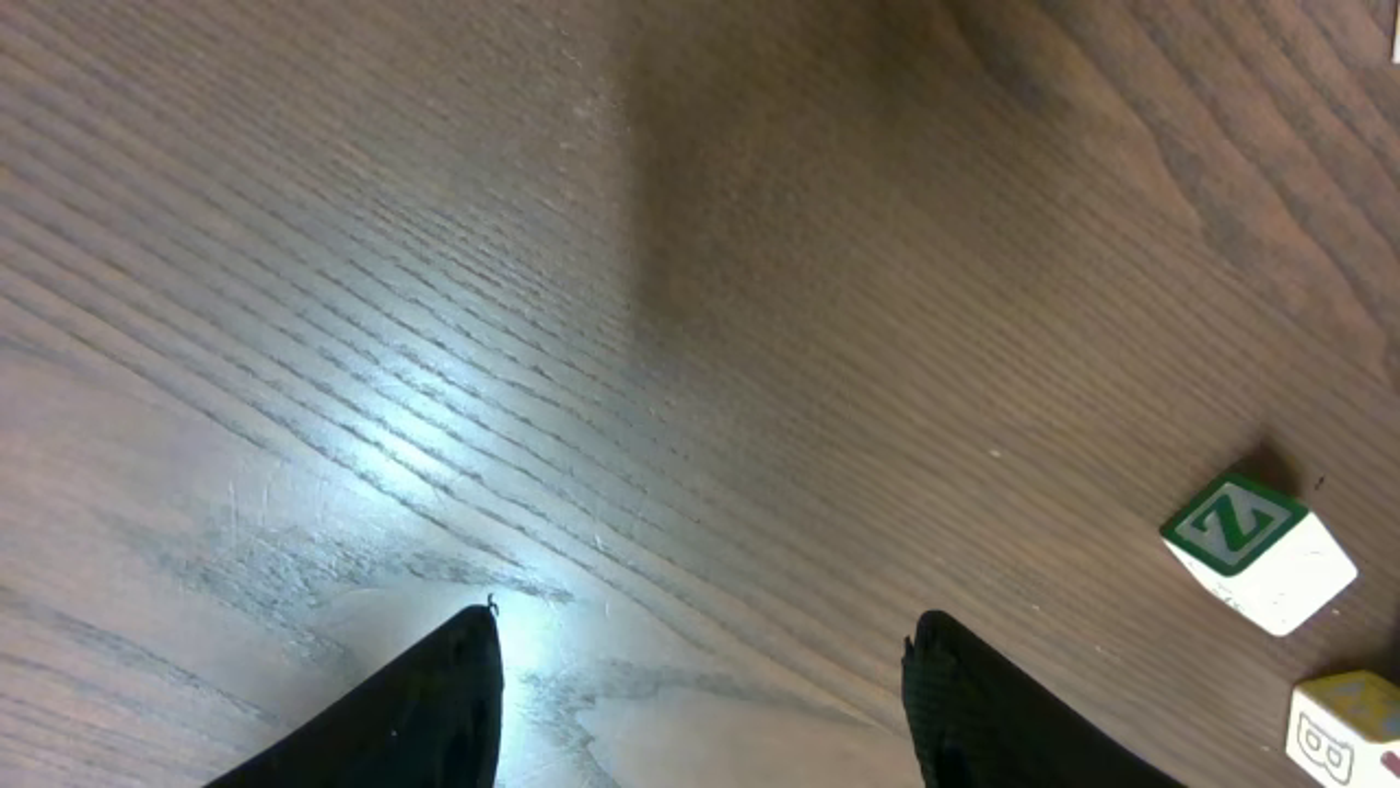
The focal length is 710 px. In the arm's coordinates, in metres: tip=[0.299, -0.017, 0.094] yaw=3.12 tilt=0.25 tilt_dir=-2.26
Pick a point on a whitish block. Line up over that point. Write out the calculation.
Whitish block: pixel (1247, 537)
Spot straight below the gripper: (643, 420)
Gap right in the image ~ 0.175 m
Gap up in the image ~ -0.035 m
Image right, in the arm's axes = (cos(yaw), sin(yaw)) = (cos(3.12), sin(3.12)) = (-1.000, 0.022)
Image up, in the arm's axes = (-sin(yaw), cos(yaw)) = (-0.022, -1.000)
Move = gap right * image right + gap up * image up = 0.175 * (-1.000, 0.022) + (-0.035) * (-0.022, -1.000) = (-0.174, 0.039) m
New position = tip + move = (0.299, -0.017) + (-0.174, 0.039) = (0.125, 0.022) m
Distance to move = sqrt((-0.174)**2 + 0.039**2) = 0.178 m
Lined up before moving (within 0.02 m)? 0.178 >= 0.02, so no
